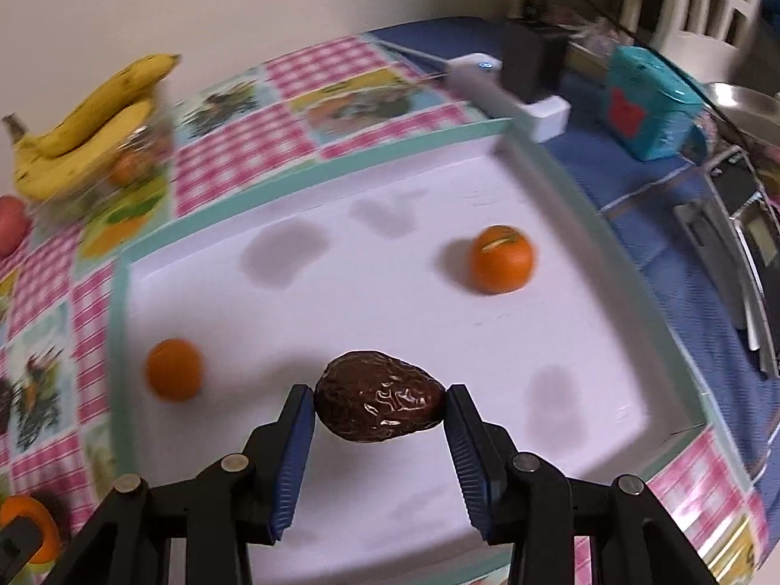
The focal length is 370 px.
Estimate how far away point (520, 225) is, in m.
0.211
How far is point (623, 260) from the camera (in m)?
0.166
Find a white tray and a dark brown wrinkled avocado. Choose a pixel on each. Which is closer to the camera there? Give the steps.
White tray: at (355, 260), depth: about 21.1 cm
Dark brown wrinkled avocado: at (369, 395), depth: about 11.2 cm
Compare the depths: 11.2 < 21.1
Answer: dark brown wrinkled avocado
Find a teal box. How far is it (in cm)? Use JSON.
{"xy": [650, 108], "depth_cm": 20.0}
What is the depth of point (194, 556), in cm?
4.7
